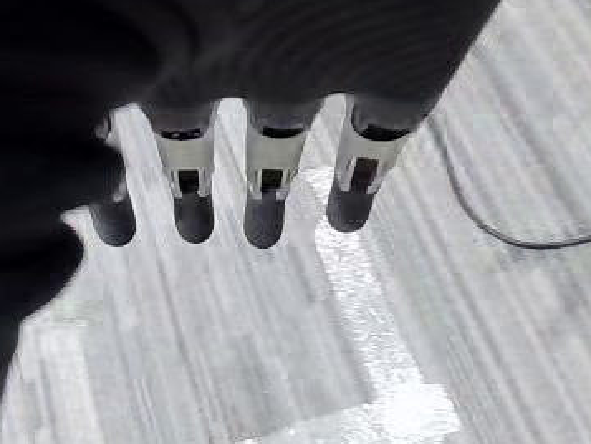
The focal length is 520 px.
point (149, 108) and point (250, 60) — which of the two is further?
point (149, 108)

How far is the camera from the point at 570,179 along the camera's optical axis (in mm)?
673

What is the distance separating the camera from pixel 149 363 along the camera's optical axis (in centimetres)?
69.7

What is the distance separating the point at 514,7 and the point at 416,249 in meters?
0.34

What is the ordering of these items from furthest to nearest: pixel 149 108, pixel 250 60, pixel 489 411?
pixel 489 411, pixel 149 108, pixel 250 60

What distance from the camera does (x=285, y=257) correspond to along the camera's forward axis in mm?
698

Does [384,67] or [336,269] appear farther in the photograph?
[336,269]

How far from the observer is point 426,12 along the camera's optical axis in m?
0.09

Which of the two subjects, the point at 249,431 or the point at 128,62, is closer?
the point at 128,62

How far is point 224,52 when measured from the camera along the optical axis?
0.278 feet

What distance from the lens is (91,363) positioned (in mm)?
717

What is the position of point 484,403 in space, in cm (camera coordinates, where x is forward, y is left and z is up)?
(62.2, -21.1, -20.7)

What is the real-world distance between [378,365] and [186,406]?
256 mm

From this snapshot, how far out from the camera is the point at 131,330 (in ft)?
2.35

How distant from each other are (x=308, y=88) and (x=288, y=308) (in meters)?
0.60

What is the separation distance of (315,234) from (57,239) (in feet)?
2.08

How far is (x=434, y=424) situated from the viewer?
618 mm

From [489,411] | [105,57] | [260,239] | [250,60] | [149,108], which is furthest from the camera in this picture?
[489,411]

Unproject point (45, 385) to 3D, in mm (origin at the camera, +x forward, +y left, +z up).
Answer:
(728, 377, -246)

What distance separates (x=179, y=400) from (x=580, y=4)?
705 mm

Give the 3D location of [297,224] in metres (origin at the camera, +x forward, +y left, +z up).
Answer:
(0.705, -0.001, -0.004)

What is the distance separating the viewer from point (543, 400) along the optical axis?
0.62m

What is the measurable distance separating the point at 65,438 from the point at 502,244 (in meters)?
0.64
